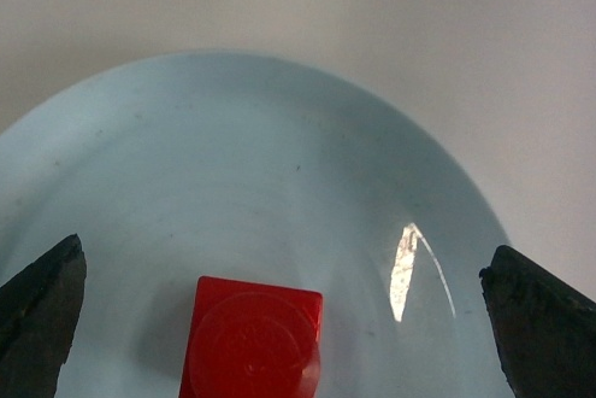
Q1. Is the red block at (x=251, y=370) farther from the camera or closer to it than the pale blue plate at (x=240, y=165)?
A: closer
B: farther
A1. A

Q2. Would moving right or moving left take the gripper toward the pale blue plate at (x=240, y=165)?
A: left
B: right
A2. A

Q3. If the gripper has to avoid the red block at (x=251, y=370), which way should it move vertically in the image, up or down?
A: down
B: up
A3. B

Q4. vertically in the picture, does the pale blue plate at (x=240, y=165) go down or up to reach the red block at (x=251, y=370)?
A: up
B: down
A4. B

